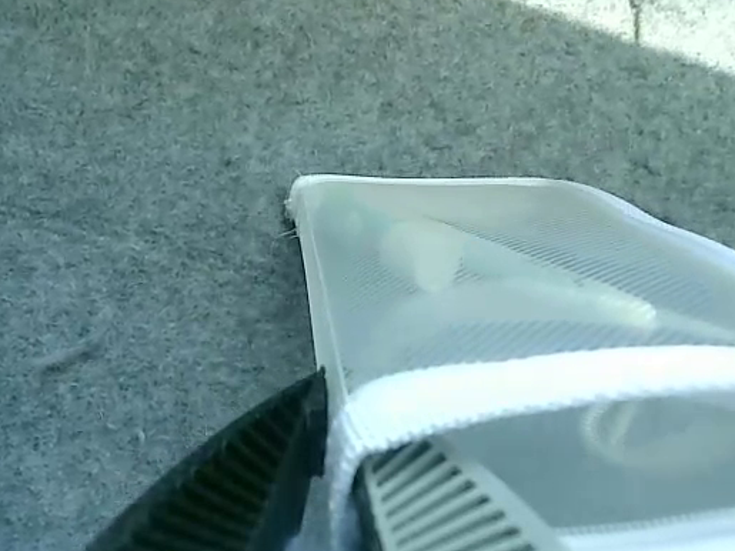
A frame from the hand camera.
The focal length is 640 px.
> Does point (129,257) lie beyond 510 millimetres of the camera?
no
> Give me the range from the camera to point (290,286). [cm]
approximately 29.2 centimetres
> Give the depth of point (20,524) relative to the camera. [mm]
approximately 274 millimetres
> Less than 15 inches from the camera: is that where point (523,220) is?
yes
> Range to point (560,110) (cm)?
approximately 30.9 centimetres
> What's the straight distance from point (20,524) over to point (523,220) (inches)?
approximately 10.1 inches
